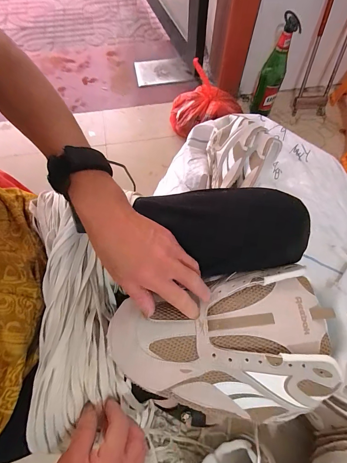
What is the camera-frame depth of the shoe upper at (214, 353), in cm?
27.6
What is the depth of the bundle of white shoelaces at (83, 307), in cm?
29.8
